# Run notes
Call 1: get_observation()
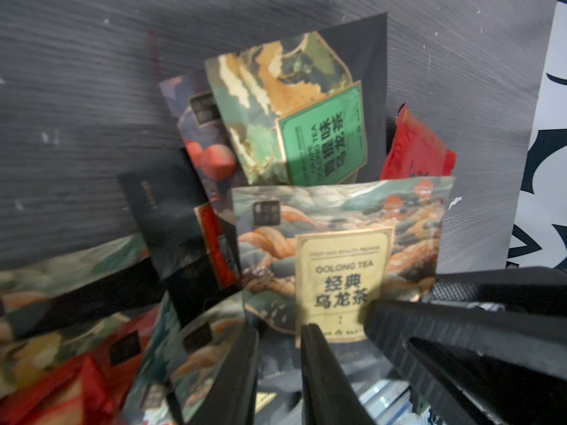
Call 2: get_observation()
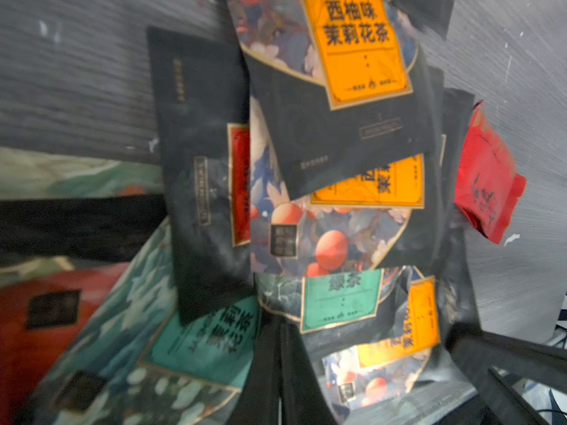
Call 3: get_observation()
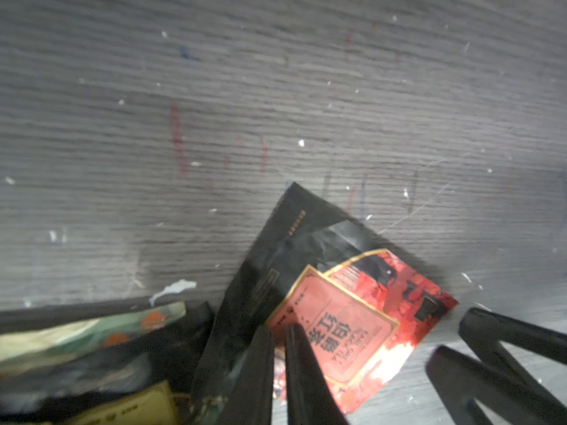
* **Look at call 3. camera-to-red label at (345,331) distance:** 0.09 m
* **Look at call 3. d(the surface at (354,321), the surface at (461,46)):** 0.10 m
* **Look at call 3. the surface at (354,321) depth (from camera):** 0.09 m
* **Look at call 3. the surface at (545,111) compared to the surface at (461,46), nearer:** the surface at (461,46)
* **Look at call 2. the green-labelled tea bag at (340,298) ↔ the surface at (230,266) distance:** 0.05 m
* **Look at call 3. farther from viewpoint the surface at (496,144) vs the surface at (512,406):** the surface at (496,144)
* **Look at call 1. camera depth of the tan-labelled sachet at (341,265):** 0.09 m
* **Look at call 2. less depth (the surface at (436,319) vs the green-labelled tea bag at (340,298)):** the green-labelled tea bag at (340,298)
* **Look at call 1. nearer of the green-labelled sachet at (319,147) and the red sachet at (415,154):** the green-labelled sachet
